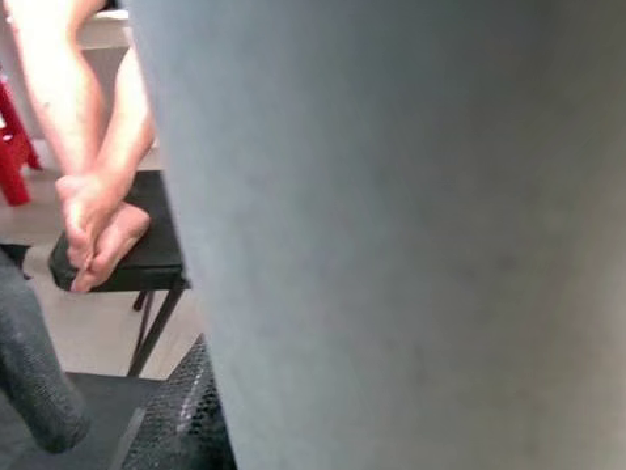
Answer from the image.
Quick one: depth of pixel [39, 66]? Approx. 91.5 centimetres
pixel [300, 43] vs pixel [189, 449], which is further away Pixel [189, 449]
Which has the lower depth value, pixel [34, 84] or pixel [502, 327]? Pixel [502, 327]
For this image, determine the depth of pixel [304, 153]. Approx. 4.5 centimetres
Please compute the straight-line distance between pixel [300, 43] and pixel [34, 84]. Approx. 102.9 centimetres
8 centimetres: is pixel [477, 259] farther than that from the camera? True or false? False
